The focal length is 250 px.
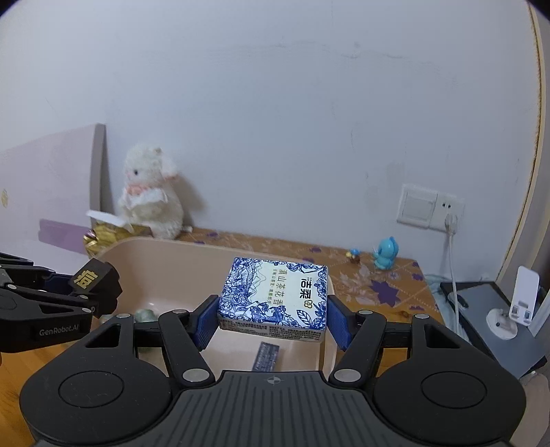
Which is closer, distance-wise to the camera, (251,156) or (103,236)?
(103,236)

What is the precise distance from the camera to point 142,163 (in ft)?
1.61

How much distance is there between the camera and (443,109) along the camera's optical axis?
1.356 ft

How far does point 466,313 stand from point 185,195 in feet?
2.40

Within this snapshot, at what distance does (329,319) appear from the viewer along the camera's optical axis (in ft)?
0.41

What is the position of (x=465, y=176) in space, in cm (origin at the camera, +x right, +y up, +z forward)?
(45.4, 15.2, 46.3)

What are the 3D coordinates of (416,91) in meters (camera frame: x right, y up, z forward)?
(0.306, 0.316, 0.413)

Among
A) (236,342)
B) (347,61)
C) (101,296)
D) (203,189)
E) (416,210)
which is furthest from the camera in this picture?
(203,189)

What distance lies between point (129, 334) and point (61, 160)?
839 millimetres

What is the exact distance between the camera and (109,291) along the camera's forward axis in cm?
18.9

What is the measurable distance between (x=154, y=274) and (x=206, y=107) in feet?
1.27

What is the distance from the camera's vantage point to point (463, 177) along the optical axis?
0.47 m

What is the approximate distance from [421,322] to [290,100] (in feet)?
1.69

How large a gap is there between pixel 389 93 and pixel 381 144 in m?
0.12

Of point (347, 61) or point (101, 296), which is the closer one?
point (101, 296)

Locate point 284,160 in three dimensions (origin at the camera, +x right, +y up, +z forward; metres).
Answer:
(0.026, 0.175, 0.541)

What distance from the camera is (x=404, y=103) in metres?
0.43

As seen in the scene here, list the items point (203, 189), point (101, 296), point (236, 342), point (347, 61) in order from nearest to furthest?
1. point (101, 296)
2. point (236, 342)
3. point (347, 61)
4. point (203, 189)

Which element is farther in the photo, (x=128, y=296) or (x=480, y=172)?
(x=480, y=172)

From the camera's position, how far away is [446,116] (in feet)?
1.37

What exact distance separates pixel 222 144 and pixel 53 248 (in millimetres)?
716

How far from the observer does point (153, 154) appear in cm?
49.7

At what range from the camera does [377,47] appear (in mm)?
389
